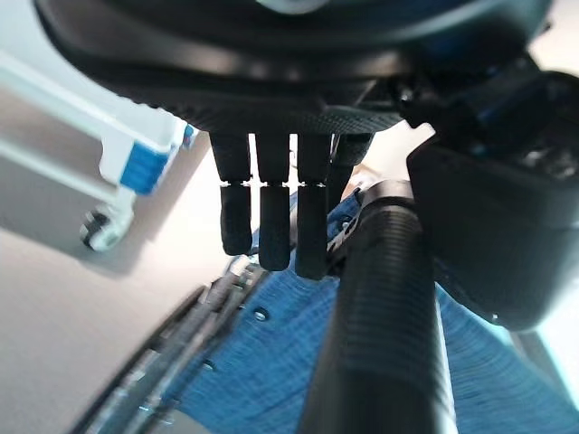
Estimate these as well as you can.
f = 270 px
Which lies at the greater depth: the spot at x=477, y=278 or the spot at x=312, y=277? The spot at x=312, y=277.
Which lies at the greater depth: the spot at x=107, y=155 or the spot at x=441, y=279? The spot at x=107, y=155.
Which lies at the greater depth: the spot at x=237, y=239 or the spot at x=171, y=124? The spot at x=171, y=124.
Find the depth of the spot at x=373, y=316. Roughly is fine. 6 cm.
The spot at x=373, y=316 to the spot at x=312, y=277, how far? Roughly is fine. 7 cm.
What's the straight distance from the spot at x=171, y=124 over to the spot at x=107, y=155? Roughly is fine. 13 cm.
